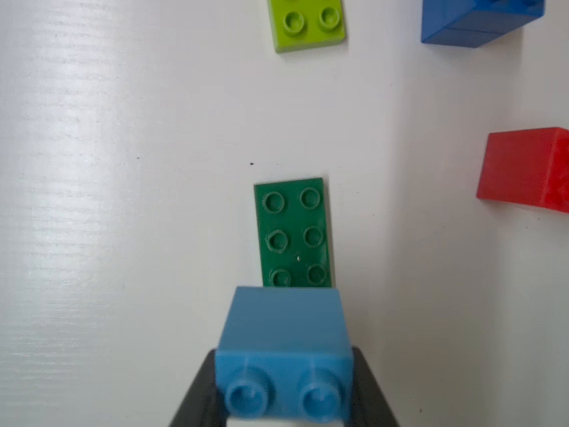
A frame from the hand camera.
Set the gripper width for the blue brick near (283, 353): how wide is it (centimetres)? approximately 3.1 cm
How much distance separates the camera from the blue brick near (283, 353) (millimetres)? approximately 75 mm
